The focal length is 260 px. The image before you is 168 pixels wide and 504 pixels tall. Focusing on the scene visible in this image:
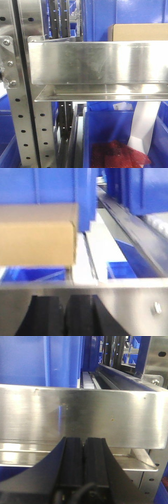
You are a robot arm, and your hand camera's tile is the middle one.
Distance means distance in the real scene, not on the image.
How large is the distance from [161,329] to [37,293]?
0.376 feet

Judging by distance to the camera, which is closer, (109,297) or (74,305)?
(74,305)

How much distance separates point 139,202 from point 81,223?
22.1 centimetres

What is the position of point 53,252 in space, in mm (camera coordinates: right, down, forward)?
(-35, 0, 298)

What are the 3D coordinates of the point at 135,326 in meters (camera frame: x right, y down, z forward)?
(0.046, 0.067, 0.243)

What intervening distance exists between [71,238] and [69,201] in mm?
171

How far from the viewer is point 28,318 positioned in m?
0.10

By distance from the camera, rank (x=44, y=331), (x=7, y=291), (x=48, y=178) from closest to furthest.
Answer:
(x=44, y=331) → (x=7, y=291) → (x=48, y=178)

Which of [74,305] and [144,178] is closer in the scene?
[74,305]

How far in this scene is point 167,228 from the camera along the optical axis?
1.549 ft

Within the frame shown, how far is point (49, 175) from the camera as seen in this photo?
430mm

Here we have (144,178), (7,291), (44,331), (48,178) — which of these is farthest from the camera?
(144,178)

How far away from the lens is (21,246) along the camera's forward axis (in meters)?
0.30

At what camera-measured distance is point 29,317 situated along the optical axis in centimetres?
9.6

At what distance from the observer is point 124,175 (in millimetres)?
596

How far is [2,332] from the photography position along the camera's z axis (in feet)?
0.78

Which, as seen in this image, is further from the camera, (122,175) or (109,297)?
(122,175)

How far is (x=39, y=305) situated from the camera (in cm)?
10.3

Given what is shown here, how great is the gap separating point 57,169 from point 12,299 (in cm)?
26.4

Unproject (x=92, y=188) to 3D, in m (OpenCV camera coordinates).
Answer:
(0.015, -0.109, 0.450)

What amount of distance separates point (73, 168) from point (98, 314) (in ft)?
1.21

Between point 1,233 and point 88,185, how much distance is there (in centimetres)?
20.2

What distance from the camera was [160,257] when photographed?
256 millimetres
